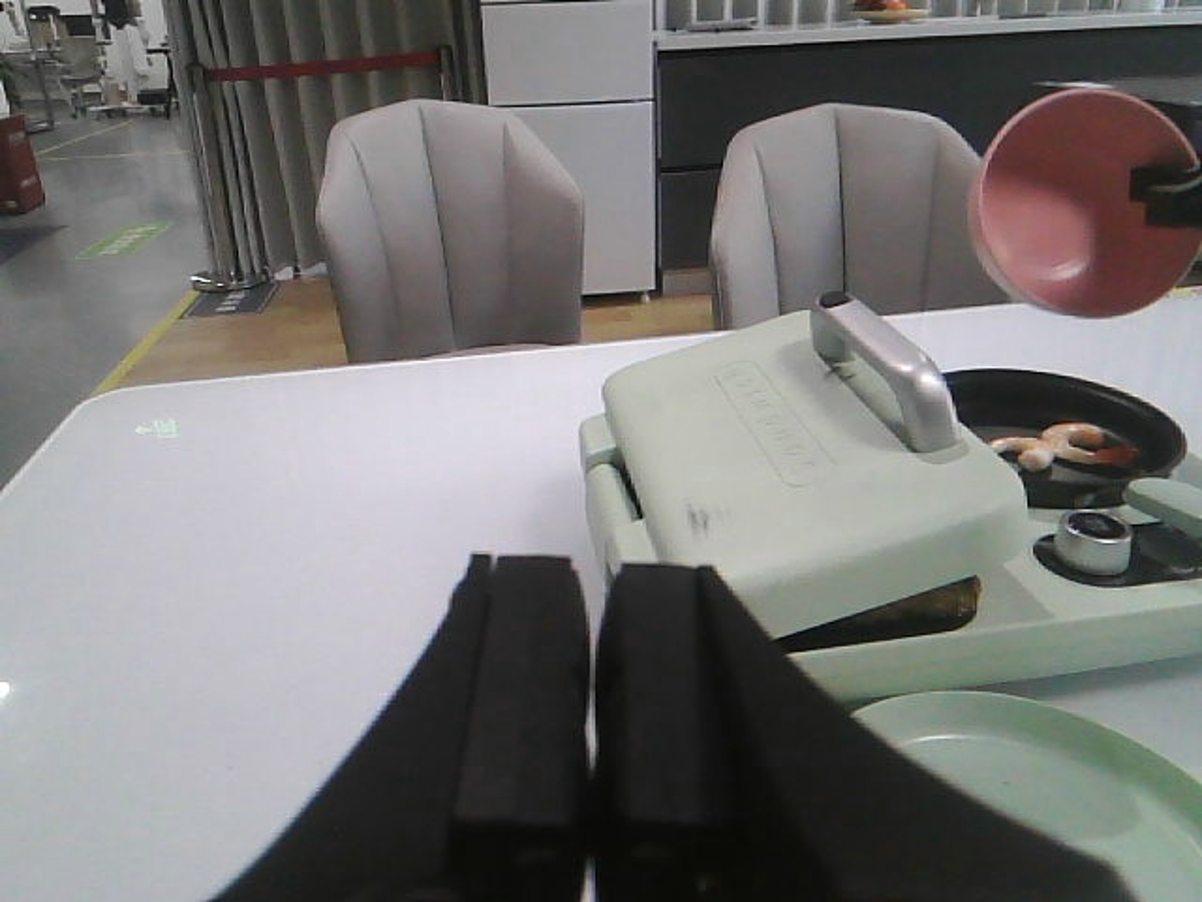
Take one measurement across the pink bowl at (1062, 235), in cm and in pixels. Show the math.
Physical size ≈ 12.8 cm
Edges: (1085, 89), (1085, 314)
Size in pixels = 314 - 89 = 225 px
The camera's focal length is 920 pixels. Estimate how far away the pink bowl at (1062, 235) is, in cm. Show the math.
Depth = focal length · physical size / size in pixels = 920 · 12.8 / 225 = 52.3 cm
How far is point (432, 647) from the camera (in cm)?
9.3
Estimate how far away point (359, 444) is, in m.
0.766
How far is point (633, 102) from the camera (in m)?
3.211
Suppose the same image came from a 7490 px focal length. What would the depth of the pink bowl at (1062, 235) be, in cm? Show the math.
Depth = focal length · physical size / size in pixels = 7490 · 12.8 / 225 = 426.1 cm
